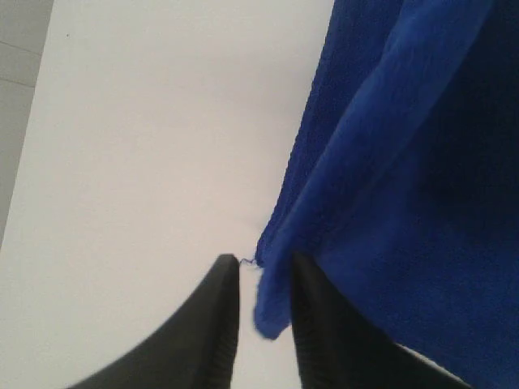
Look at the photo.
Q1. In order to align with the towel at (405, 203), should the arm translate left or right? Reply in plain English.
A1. Horizontally, the towel at (405, 203) is offset from the gripper to the right.

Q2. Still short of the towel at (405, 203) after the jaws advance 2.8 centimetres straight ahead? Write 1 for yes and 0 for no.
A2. 1

